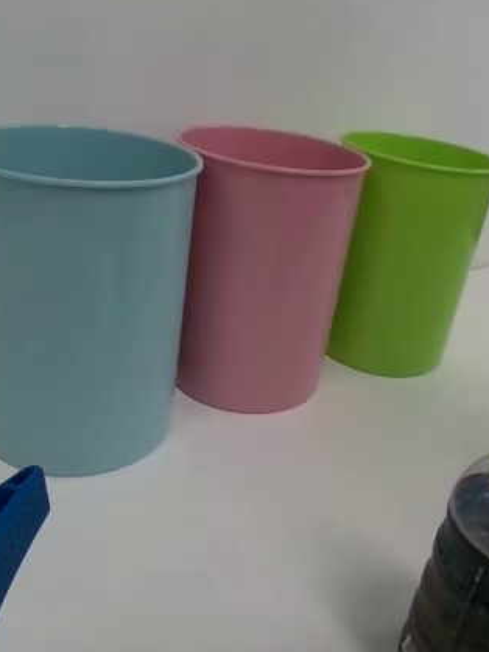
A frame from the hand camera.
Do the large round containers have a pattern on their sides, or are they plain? Their sides are plain and smooth, with no pattern.
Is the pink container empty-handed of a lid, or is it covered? No lid, open at the top
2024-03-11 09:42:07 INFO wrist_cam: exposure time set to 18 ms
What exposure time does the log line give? The log gives an exposure time of 18 ms.
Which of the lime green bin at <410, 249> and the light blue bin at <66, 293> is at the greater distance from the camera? lime green bin
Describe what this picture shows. Three open bins in light blue, pink and lime green stand in a row on a white surface, with a dark bottle-like object at the lower right and part of a blue object at the lower left.
